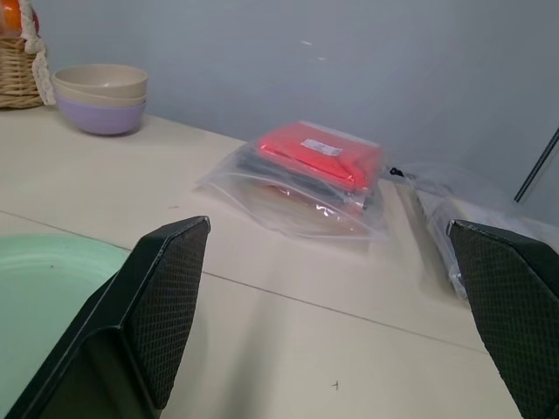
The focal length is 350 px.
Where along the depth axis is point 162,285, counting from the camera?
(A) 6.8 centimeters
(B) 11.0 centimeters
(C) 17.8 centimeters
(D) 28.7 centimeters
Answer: A
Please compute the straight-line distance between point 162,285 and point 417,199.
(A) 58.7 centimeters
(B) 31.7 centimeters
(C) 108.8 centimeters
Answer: A
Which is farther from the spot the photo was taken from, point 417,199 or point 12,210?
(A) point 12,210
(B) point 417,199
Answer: B
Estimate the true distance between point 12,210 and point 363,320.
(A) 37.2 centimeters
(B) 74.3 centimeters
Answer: A
